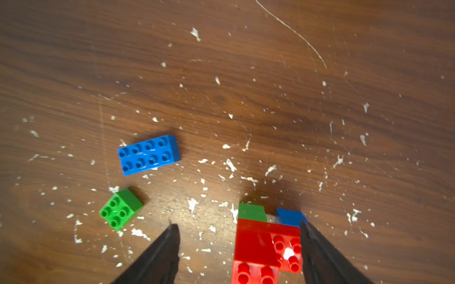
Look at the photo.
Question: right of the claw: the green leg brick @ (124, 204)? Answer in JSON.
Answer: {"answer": false}

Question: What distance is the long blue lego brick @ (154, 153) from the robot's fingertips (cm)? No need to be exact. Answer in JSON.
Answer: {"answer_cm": 14}

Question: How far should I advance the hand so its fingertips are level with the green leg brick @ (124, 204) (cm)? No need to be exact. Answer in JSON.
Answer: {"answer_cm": 8}

